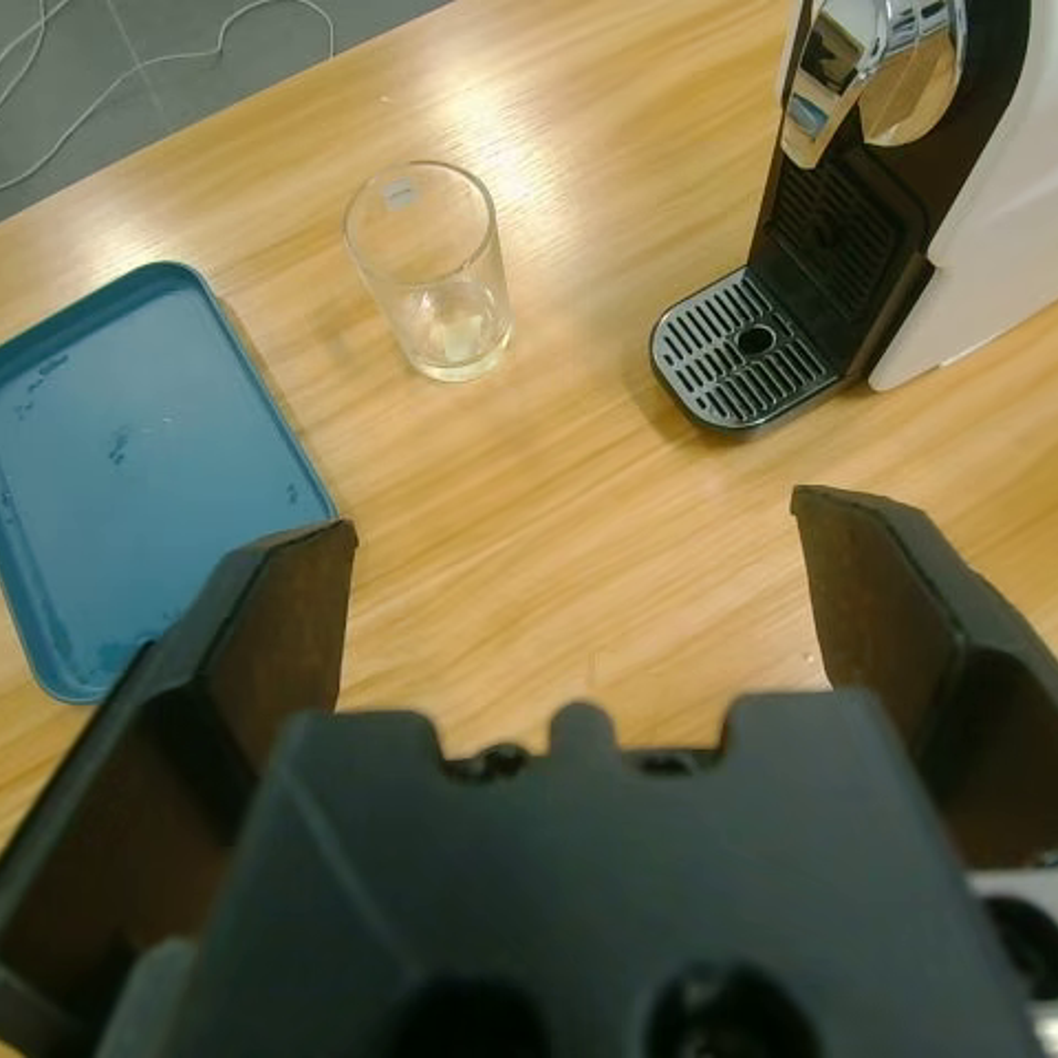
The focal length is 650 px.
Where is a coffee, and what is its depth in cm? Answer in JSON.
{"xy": [450, 344], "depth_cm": 34.9}
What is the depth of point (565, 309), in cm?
38.3
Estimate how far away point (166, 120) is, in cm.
148.4
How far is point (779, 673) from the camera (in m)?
0.315
